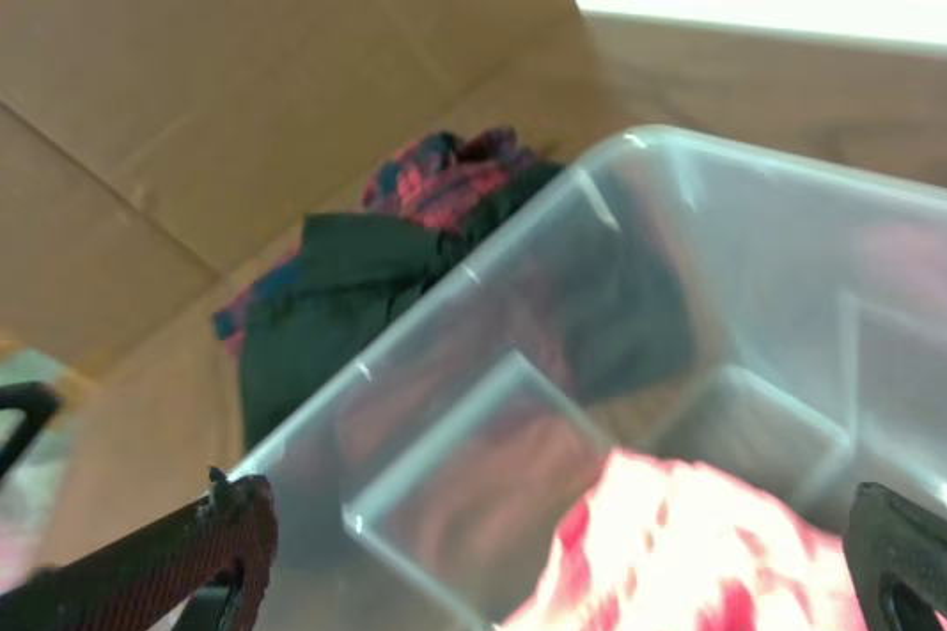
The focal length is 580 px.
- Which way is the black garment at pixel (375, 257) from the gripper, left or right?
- left
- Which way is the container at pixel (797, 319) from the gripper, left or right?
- right
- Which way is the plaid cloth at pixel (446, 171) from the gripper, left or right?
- left
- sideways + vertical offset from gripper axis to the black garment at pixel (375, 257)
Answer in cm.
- 13.4 cm to the left and 6.1 cm down
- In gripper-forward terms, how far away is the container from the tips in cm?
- 11.4 cm
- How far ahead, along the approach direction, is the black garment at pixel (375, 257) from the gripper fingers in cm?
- 31.7 cm
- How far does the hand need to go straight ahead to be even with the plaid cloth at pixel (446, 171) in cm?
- 39.3 cm
